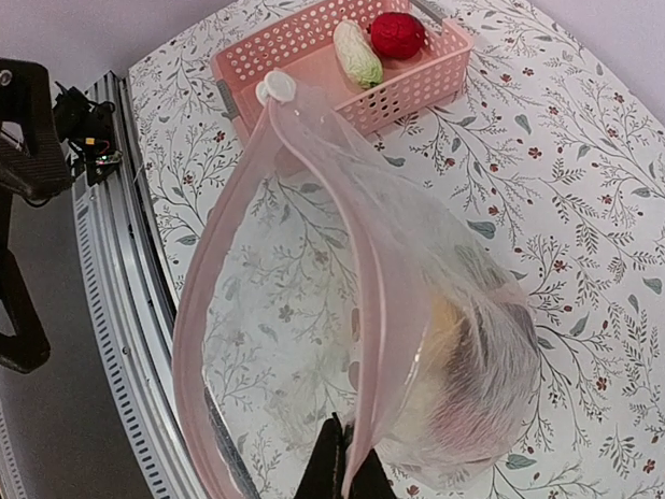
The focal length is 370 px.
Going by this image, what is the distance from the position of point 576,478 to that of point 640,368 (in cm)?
13.7

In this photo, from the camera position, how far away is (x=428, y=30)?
422 millimetres

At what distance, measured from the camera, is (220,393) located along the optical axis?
1.228 ft

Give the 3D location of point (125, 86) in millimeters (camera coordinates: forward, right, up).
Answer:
(617, -425, 331)

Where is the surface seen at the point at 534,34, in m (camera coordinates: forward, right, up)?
(0.445, 0.315, 0.335)

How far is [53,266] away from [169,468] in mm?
392

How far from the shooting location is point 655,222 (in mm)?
325

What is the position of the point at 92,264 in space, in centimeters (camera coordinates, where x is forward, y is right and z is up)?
(47.9, -36.8, -2.3)

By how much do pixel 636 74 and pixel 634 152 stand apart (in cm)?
14.1

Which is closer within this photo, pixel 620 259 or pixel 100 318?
pixel 620 259

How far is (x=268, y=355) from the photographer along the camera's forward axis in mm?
376

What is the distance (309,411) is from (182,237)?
0.892 ft

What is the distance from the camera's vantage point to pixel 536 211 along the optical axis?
14.45 inches

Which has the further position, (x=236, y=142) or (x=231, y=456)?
(x=236, y=142)

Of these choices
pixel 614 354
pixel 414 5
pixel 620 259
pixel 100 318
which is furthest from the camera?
pixel 100 318

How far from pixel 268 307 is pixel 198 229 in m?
0.15

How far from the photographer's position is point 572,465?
0.28 m

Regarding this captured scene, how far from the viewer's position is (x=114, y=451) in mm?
381

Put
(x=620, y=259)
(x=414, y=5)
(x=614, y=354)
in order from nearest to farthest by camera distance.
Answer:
(x=614, y=354)
(x=620, y=259)
(x=414, y=5)

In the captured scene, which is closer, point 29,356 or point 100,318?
point 29,356

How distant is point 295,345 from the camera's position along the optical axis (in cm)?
37.2

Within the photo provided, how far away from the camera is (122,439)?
0.38 metres

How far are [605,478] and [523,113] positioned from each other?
0.45 m
